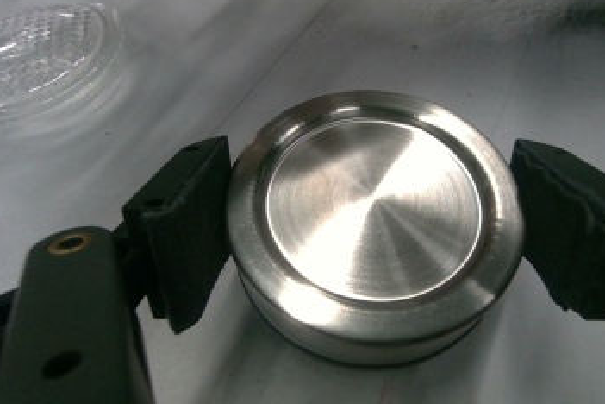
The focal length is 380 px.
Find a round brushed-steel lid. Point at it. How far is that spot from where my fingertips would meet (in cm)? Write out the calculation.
Where the fingertips would meet: at (363, 180), depth ≈ 10.8 cm
Round brushed-steel lid: at (374, 225), depth ≈ 8.4 cm
Forward = object depth - fingertip depth = 8.4 - 10.8 = -2.4 cm
Right of the fingertips ≈ 0.2 cm
Down from the fingertips ≈ 1.1 cm
Total distance = √(forward² + right² + down²) = √((-2.4)² + 0.2² + 1.1²) = 2.6 cm
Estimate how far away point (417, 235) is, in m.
0.083
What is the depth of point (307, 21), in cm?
17.3
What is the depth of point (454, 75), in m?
0.160
